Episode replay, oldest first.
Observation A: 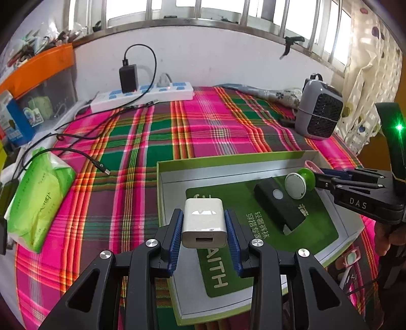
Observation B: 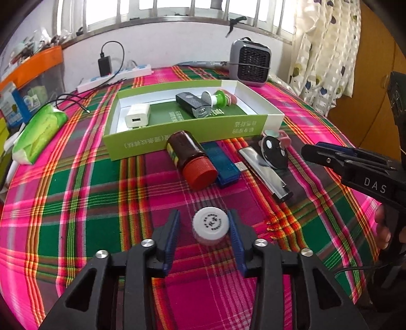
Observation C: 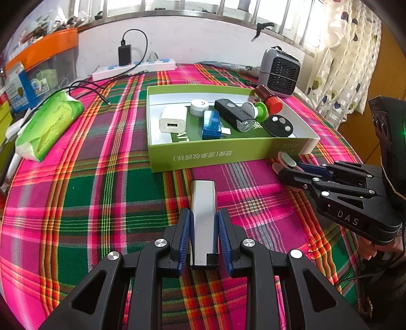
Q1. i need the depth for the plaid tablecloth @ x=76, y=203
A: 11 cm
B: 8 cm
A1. A

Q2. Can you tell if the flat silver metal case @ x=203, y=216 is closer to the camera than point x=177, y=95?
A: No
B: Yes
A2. B

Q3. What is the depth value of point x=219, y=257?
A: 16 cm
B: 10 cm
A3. B

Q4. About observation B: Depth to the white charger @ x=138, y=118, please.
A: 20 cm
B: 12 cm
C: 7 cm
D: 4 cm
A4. A

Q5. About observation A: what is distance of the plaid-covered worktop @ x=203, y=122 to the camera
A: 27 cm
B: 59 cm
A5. A

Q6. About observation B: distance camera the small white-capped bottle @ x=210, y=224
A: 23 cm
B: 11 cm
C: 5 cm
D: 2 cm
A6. B

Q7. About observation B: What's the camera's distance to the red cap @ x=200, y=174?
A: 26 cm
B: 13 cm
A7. B

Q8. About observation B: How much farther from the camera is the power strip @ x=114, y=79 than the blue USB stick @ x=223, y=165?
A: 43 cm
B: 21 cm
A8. B

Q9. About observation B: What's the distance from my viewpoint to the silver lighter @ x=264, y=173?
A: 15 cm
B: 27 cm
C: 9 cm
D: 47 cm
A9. A

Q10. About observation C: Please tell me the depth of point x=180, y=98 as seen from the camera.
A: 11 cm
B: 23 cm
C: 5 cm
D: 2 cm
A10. B

